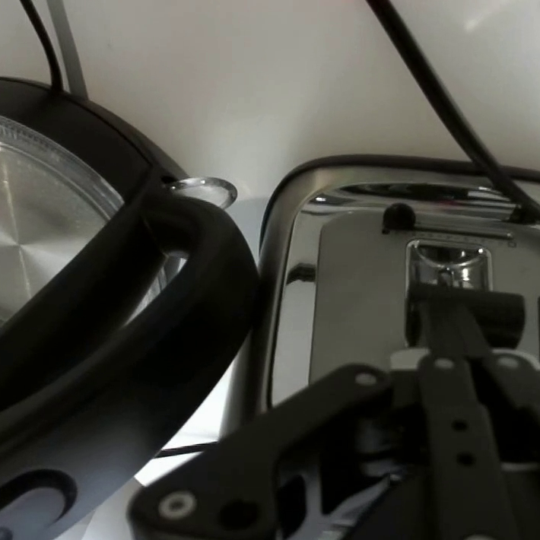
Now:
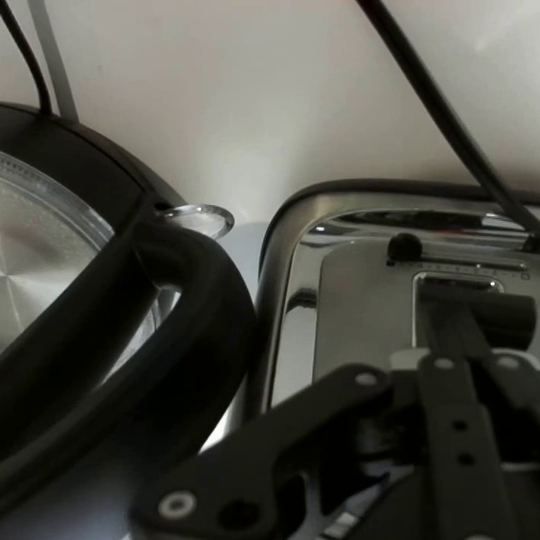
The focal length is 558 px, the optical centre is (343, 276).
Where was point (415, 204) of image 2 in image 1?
[410, 178]
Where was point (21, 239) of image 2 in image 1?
[34, 209]
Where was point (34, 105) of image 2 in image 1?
[46, 82]
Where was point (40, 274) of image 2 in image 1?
[51, 244]
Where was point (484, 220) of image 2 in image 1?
[474, 193]
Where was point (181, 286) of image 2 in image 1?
[187, 252]
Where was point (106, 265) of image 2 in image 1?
[115, 232]
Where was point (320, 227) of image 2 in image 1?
[320, 197]
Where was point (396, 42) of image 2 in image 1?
[392, 22]
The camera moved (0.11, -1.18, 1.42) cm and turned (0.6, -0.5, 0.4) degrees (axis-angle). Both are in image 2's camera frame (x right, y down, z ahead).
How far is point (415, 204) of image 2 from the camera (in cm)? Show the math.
In image 1: (410, 178)
Lens distortion: small
Without the rotation = (410, 178) rotated by (-0.6, 0.5, -0.4) degrees = (414, 183)
Parallax in y = 183 − 204 = -21 px
Pixels from centre = 183 − 276 = -93 px
Depth = (focal length × move down − pixels from centre × move ahead) ÷ parallax = (558 × (-1.18) − (-93) × 1.42) ÷ (-21) = (-658.44 − (-132.06)) ÷ (-21) = -526.38 ÷ (-21) = 25.1 cm
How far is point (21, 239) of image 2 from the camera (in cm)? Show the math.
In image 1: (34, 209)
Lens distortion: small
Without the rotation = (34, 209) rotated by (-0.6, 0.5, -0.4) degrees = (40, 217)
Parallax in y = 217 − 239 = -22 px
Pixels from centre = 217 − 276 = -59 px
Depth = (focal length × move down − pixels from centre × move ahead) ÷ parallax = (558 × (-1.18) − (-59) × 1.42) ÷ (-22) = (-658.44 − (-83.78)) ÷ (-22) = -574.66 ÷ (-22) = 26.1 cm
